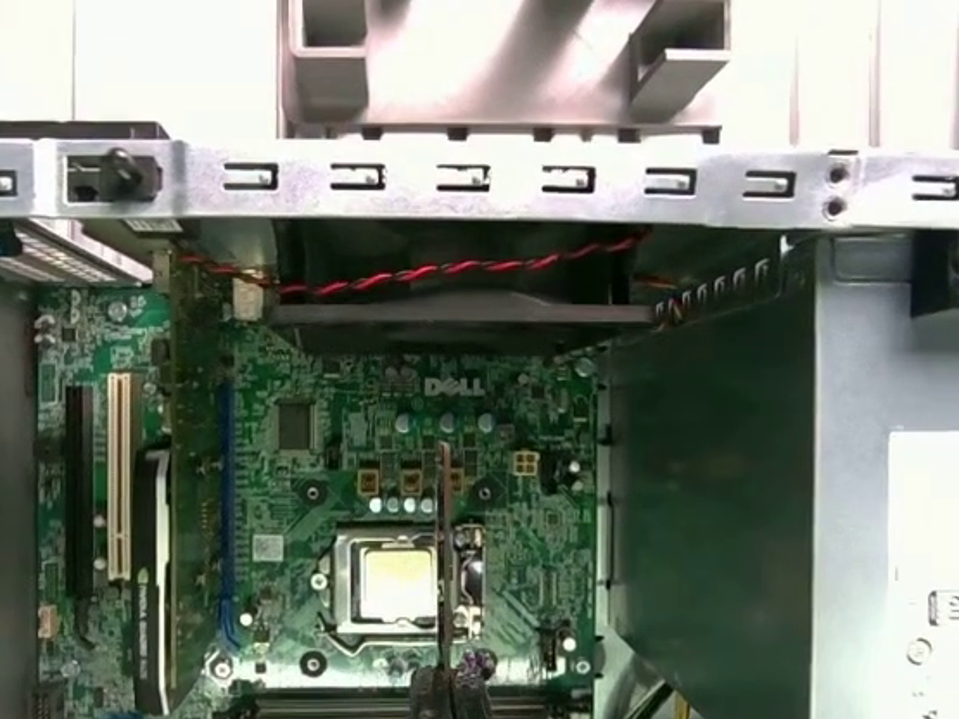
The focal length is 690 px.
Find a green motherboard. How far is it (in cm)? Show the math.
Pixel: (299, 479)
Opposite edges: (39, 535), (594, 528)
Size in pixels = sqrt((594 - 39)^2 + (535 - 528)^2) = 555 px
Physical size ≈ 24.2 cm
Depth = focal length * physical size / size in pixels = 690 * 24.2 / 555 = 30.1 cm
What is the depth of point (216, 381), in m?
0.275
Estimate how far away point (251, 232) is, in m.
0.158
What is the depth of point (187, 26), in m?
0.309
